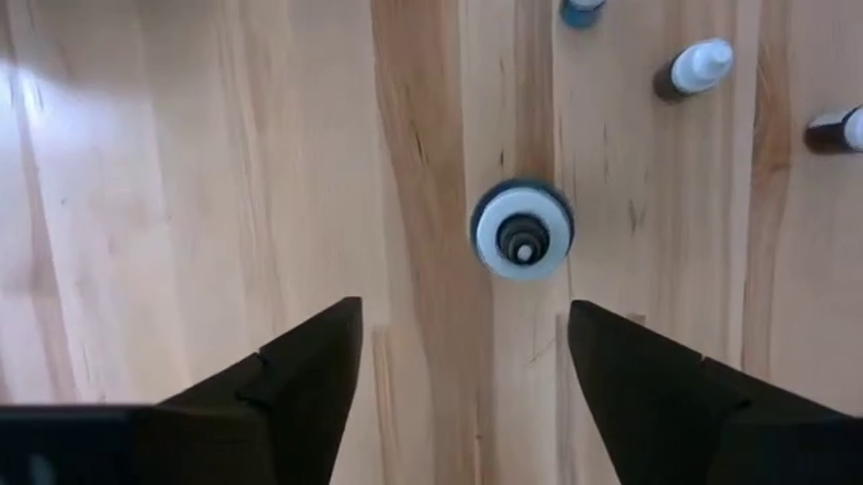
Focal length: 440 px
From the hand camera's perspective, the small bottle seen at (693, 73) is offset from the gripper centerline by six centimetres up.
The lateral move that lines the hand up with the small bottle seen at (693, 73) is nine centimetres to the right.
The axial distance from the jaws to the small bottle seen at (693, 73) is eight centimetres.
